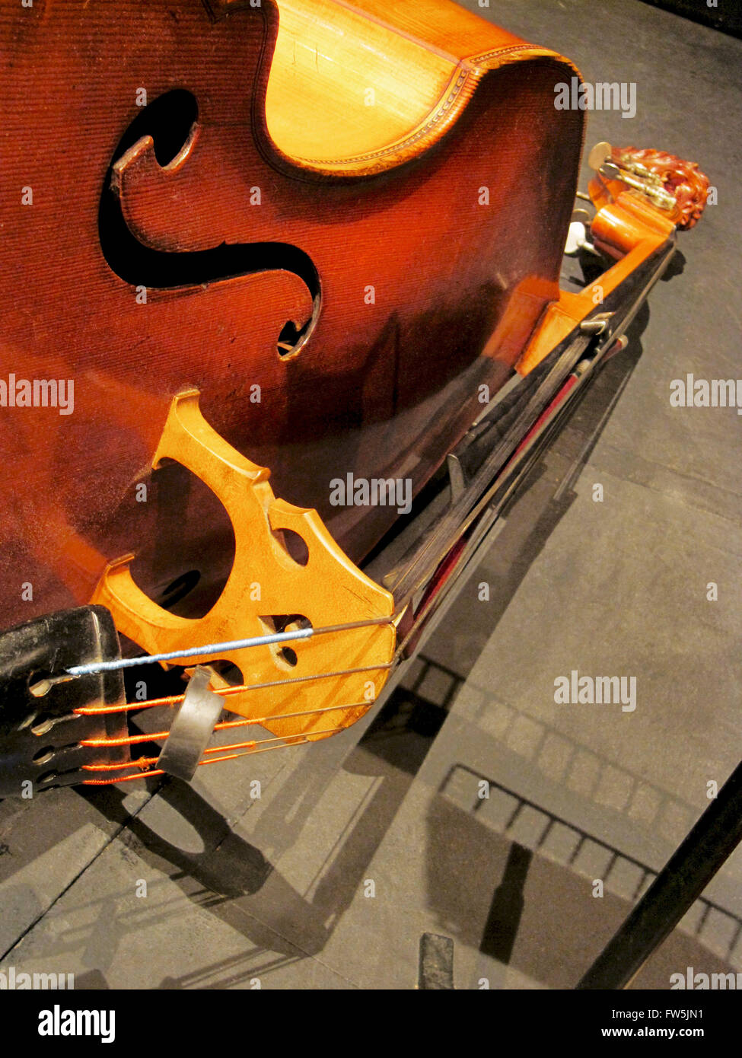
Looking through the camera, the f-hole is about 104 cm away.
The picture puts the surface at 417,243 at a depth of 126 cm.
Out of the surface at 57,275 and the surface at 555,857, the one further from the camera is the surface at 555,857.
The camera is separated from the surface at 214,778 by 139 cm.
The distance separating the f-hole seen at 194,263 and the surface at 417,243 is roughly 28 cm.
